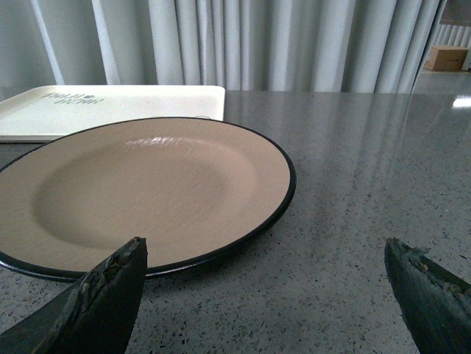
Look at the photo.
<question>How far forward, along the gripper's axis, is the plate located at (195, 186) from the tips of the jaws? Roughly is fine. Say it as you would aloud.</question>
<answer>one hundred forty-nine millimetres</answer>
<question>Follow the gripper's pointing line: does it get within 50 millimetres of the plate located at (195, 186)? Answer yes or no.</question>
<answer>no</answer>
